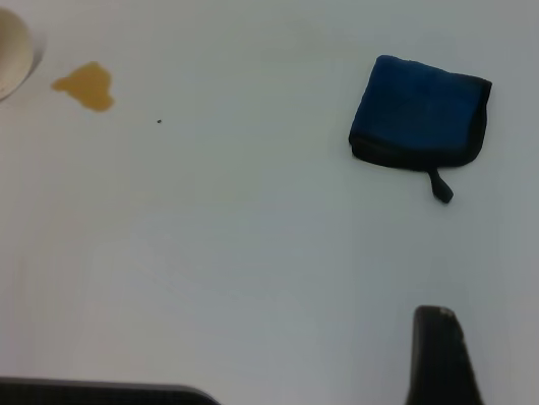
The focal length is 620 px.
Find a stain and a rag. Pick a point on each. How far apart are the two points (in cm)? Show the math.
Stain: at (83, 85), depth: about 60.8 cm
Rag: at (422, 124), depth: about 56.2 cm
Difference across the image: about 32.6 cm
Depth difference = 60.8 - 56.2 = 4.6 cm
Distance = sqrt(difference across the image^2 + depth difference^2) = sqrt(32.6^2 + 4.6^2) = 32.9 cm
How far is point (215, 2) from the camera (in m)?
0.667
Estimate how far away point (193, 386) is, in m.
0.460
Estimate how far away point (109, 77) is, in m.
0.613
